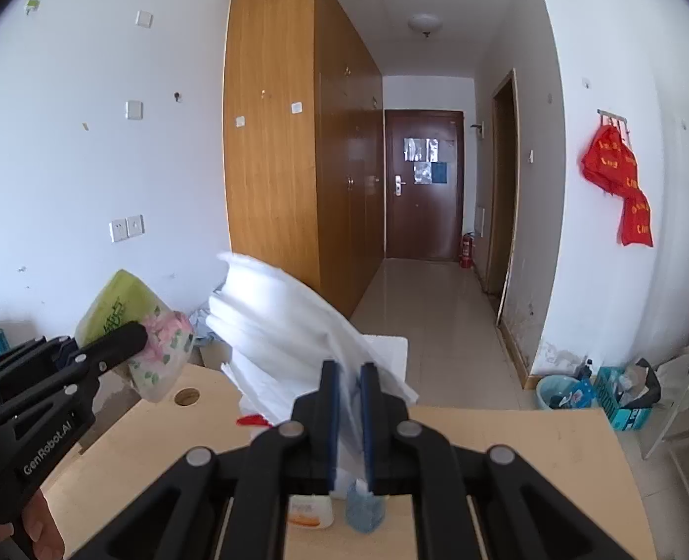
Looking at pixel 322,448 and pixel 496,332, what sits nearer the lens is pixel 322,448.
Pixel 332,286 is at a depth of 6.4 ft.
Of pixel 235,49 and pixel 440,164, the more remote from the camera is pixel 440,164.
